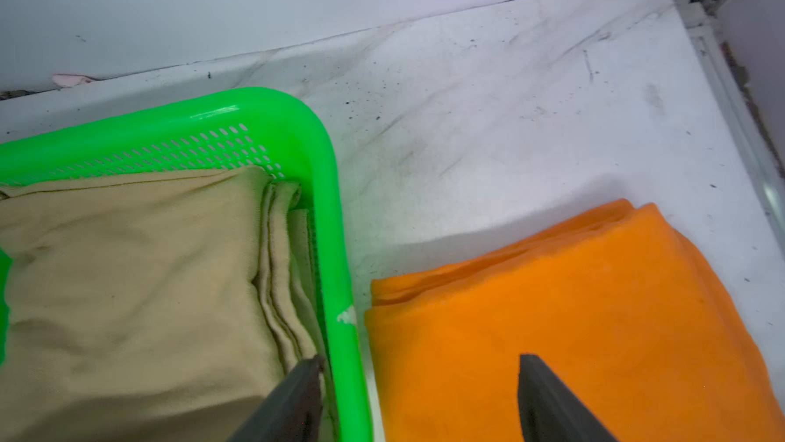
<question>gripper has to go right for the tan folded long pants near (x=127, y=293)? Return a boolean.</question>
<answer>false</answer>
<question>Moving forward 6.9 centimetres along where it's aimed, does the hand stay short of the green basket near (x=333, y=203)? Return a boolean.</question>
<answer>true</answer>
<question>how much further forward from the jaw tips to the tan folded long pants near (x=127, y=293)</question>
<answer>115 millimetres</answer>
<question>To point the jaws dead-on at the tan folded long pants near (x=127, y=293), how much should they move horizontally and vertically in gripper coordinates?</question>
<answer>left by 229 millimetres / down by 72 millimetres</answer>
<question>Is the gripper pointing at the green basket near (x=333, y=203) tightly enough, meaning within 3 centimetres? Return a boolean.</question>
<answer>false</answer>
